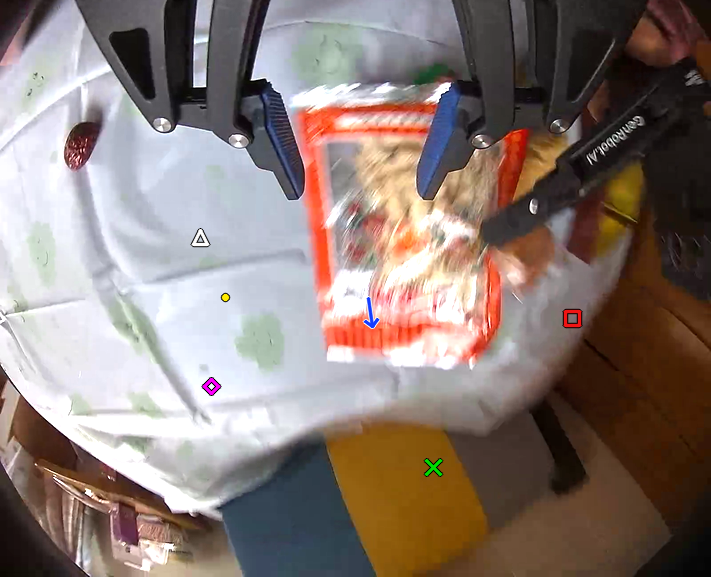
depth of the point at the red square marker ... 486 mm.
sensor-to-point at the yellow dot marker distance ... 193 mm.
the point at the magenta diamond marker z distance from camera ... 226 mm.
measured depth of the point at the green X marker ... 641 mm.
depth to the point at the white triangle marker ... 165 mm.
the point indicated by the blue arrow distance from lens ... 178 mm.
